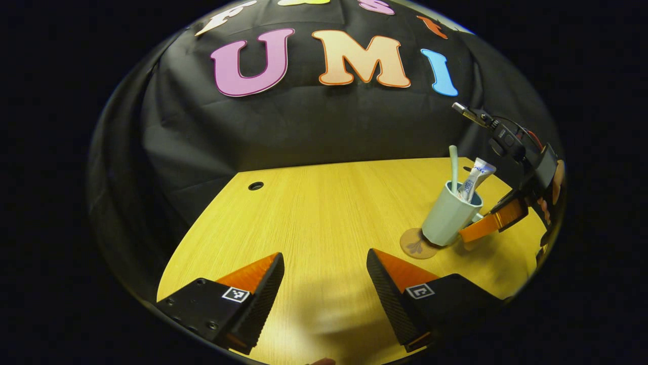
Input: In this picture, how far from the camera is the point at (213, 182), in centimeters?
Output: 55.8
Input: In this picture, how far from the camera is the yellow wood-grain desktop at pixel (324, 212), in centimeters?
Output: 34.4
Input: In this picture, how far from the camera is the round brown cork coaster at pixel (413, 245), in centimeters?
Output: 23.8
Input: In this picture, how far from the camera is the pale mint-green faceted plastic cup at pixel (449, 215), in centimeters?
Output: 18.7
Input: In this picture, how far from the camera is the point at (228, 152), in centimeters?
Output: 50.7
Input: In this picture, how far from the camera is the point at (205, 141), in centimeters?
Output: 46.1
